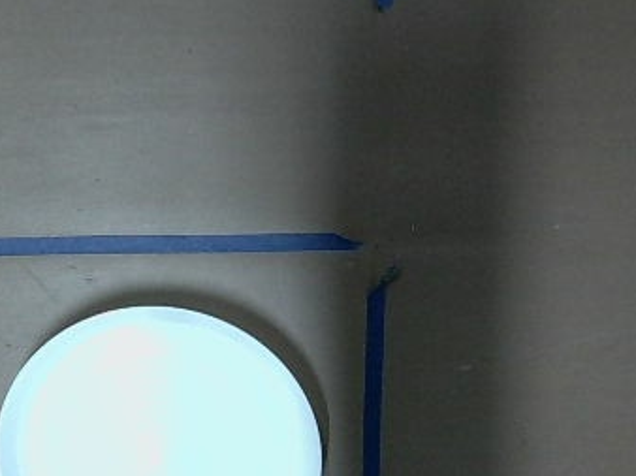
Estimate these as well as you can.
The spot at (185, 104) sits 0.449 m from the camera.
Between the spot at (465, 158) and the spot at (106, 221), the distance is 0.192 m.
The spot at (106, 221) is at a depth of 0.460 m.
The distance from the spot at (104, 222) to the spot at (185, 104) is 0.077 m.
